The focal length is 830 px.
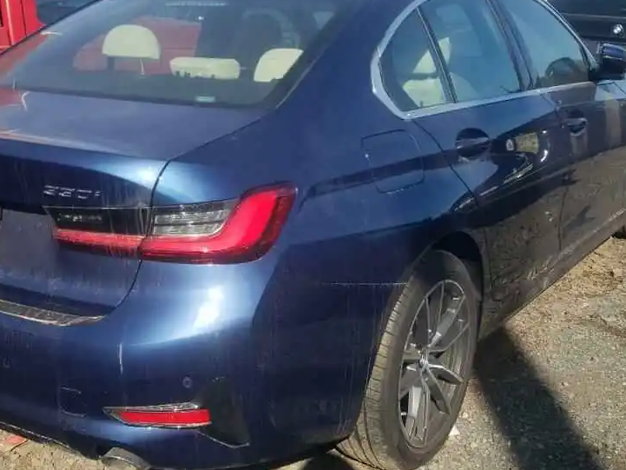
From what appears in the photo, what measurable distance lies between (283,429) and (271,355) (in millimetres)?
247

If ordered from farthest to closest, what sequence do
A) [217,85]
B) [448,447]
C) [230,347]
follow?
[448,447]
[217,85]
[230,347]

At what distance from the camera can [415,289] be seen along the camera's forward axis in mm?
2611

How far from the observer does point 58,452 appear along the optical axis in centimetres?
289

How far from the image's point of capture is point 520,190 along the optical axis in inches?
127

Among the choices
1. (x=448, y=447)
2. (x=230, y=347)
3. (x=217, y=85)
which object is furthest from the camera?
(x=448, y=447)

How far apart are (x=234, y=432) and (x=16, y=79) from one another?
1535 mm

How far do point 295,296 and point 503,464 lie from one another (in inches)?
48.8

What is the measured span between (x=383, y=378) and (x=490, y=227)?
80 cm

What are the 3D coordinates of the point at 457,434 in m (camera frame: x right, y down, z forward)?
(0.54, 0.74, 3.16)

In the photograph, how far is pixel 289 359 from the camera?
219 cm

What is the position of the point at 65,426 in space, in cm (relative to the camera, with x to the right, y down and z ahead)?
(-65, 50, 216)

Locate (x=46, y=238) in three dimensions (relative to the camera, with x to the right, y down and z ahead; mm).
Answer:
(-704, 9, 2153)

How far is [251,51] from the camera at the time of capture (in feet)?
8.84

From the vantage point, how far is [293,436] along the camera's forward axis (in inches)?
90.4

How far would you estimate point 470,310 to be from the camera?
303 cm

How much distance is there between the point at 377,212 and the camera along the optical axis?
7.95ft

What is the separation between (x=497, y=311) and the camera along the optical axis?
3.30m

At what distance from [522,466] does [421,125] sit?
1.24m

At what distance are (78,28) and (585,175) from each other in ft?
7.76

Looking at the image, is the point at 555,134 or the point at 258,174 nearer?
the point at 258,174

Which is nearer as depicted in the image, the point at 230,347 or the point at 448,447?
the point at 230,347

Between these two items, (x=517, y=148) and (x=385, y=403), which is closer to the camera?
(x=385, y=403)
